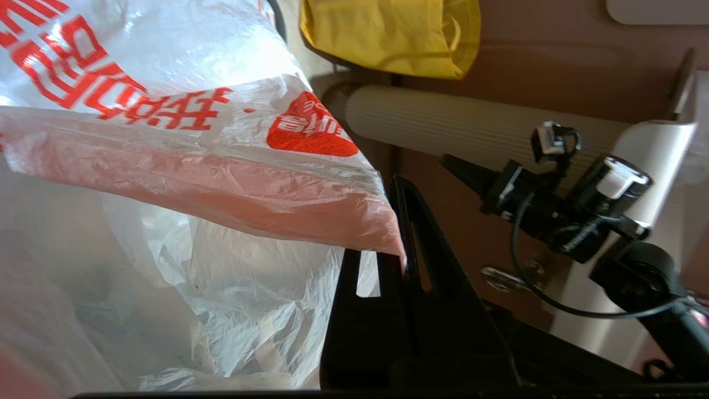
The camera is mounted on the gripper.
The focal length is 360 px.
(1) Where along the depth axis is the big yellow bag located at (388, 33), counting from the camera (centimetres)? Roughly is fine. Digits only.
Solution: 73
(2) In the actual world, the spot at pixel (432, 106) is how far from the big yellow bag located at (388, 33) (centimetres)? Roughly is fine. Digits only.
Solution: 18
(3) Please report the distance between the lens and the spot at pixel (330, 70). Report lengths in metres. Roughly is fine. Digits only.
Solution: 0.99
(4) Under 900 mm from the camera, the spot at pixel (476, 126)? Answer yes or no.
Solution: yes
